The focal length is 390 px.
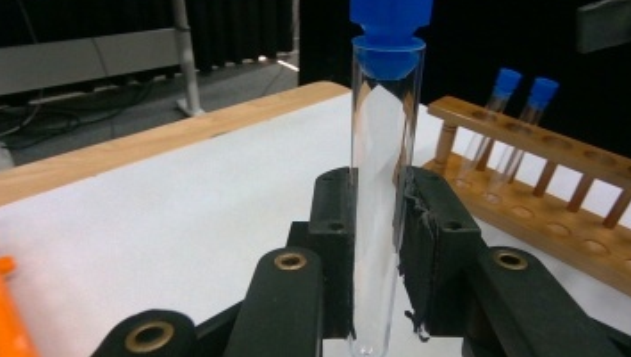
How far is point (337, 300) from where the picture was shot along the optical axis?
0.270 ft

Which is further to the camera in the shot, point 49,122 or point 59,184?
point 49,122

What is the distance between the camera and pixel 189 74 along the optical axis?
171.6cm

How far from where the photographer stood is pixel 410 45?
0.07 m

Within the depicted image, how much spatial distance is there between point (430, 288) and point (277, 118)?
431 millimetres

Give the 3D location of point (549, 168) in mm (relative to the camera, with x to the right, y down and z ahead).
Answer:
(209, -9, 332)

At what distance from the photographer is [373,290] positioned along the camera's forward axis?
0.09 meters

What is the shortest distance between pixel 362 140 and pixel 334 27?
1428 millimetres

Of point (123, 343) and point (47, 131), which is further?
point (47, 131)

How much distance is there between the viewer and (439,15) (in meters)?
1.07

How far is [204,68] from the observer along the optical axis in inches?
88.73

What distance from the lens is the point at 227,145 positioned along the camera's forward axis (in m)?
0.43

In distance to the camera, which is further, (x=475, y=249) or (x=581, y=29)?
(x=581, y=29)

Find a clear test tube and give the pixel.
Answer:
(382, 195)

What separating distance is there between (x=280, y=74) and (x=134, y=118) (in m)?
0.89

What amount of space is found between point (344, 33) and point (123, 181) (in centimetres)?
117.0

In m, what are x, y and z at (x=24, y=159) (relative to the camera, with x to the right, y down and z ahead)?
(-1.072, -0.068, 1.493)

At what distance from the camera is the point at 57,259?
0.28 meters
